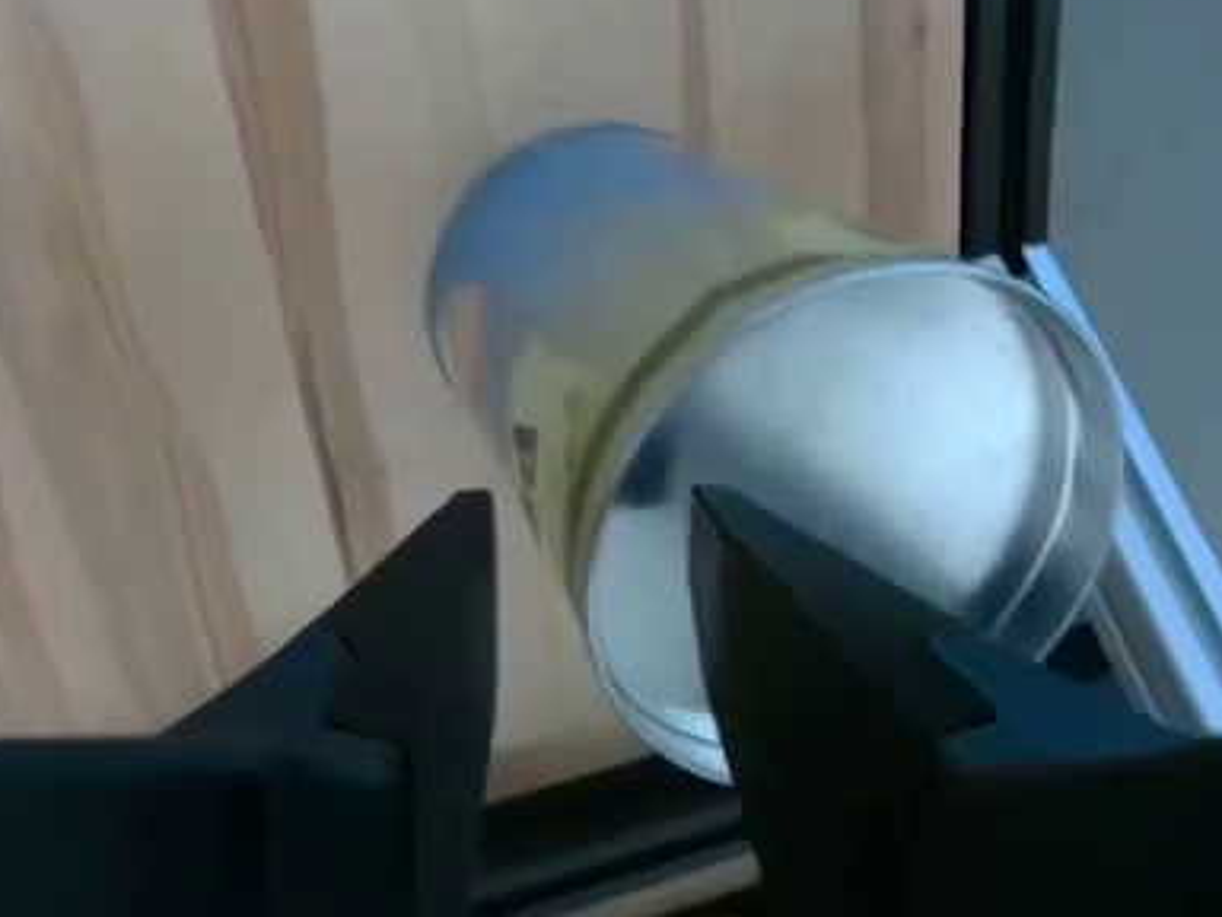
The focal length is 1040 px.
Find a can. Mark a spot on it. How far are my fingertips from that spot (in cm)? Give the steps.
Where the fingertips would meet: pixel (592, 536), depth ≈ 11.0 cm
Can: pixel (688, 339), depth ≈ 11.1 cm
Ahead = object depth - fingertip depth = 11.1 - 11.0 = 0.1 cm
Right of the fingertips ≈ 1.1 cm
Down from the fingertips ≈ -2.1 cm
Distance = √(ahead² + right² + down²) = √(0.1² + 1.1² + (-2.1)²) = 2.4 cm
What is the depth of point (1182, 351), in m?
0.240
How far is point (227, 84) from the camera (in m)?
0.173
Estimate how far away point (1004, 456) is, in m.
0.126
